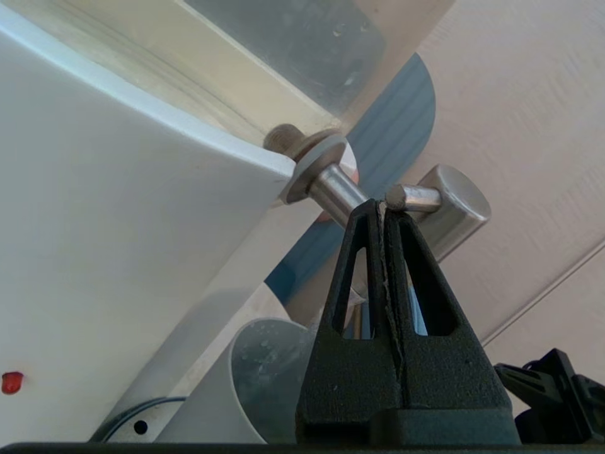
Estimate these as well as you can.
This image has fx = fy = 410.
1. Estimate depth: the small lever at (x=415, y=197). (in inches)
5.1 inches
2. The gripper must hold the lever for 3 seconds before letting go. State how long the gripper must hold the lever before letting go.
3 seconds
3. At what distance from the camera does the point at (x=157, y=317) appear, in inches?
6.0 inches
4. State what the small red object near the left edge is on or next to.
A smooth white surface
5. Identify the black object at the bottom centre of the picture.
It is the robot's gripper, with two black fingers nearly touching.
6. Straight-line distance, the small lever at (x=415, y=197) to the point at (x=17, y=183), in inches?
4.3 inches
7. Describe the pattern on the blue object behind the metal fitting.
Parallel stripes or ridges
